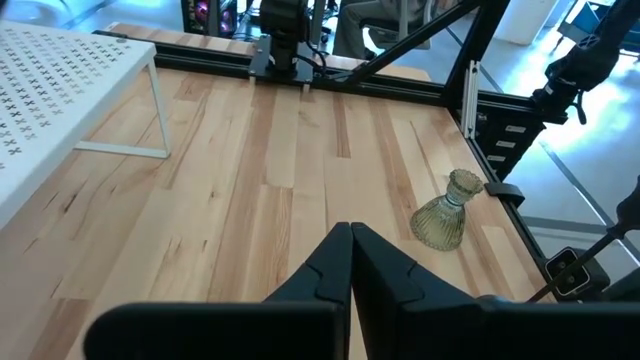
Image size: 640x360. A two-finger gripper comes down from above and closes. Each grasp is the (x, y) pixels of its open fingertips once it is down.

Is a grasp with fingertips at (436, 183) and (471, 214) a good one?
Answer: Yes

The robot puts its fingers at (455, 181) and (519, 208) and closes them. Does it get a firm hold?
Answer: No

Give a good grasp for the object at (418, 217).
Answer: [[424, 186], [490, 212]]

